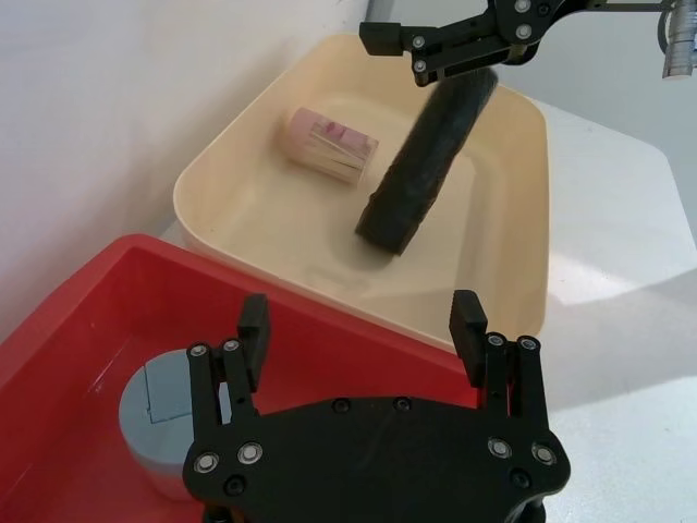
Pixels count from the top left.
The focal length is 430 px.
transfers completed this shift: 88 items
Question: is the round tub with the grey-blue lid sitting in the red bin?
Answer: yes, it is

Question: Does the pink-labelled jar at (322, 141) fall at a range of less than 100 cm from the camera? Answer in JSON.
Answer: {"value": true}

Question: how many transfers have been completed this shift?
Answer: 88 items have been transferred this shift.

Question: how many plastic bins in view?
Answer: two

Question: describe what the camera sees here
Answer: A black gripper hovers over a red bin holding a grey-lidded tub, while a second black arm reaches to a dark cylindrical roll in a cream bin that also has a clear pink-topped container of thin sticks.

